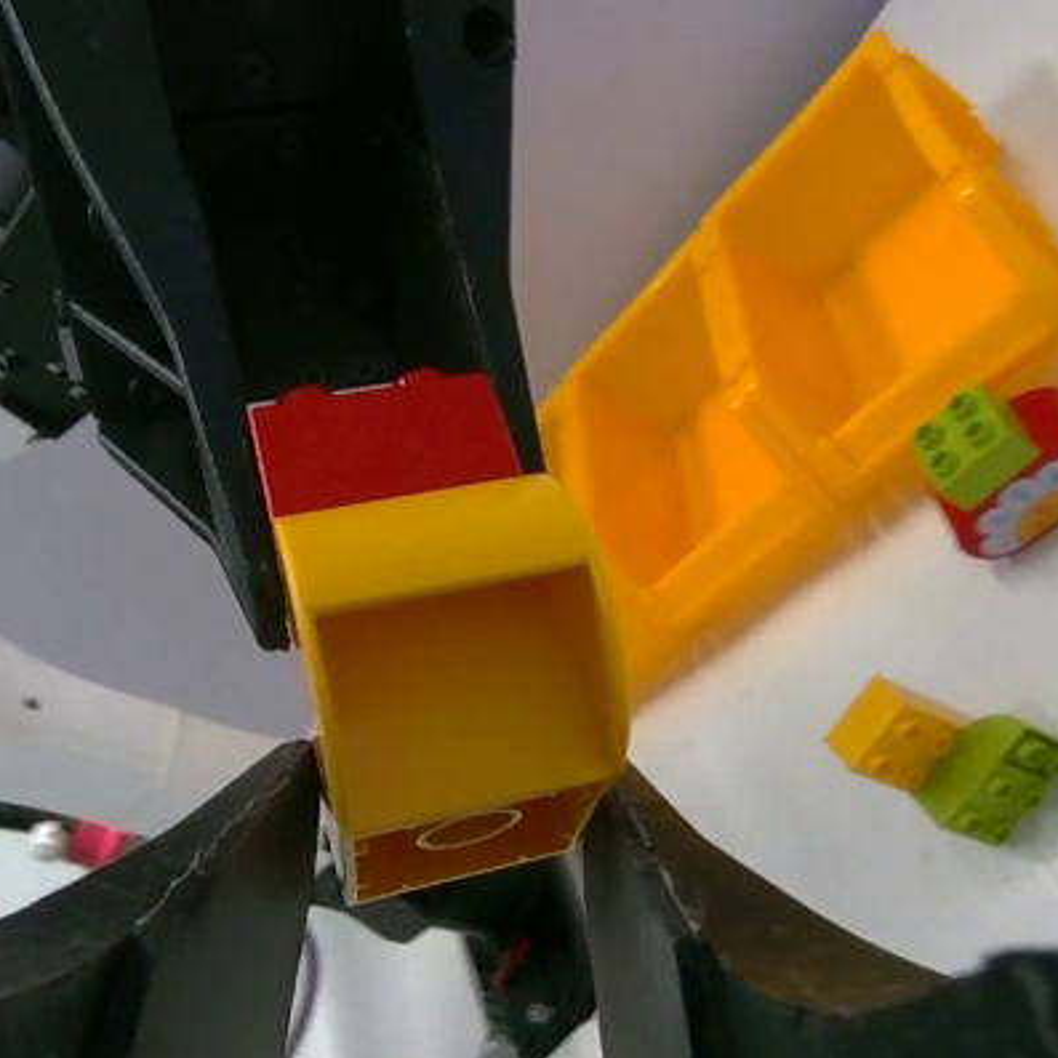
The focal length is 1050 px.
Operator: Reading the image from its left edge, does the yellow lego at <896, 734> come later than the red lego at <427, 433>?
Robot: yes
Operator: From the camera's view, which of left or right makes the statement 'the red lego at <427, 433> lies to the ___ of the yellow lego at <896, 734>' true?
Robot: left
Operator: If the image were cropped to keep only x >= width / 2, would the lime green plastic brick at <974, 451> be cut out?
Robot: no
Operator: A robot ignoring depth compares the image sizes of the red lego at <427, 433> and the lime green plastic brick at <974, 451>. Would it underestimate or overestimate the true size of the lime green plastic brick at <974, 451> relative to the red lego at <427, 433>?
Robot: underestimate
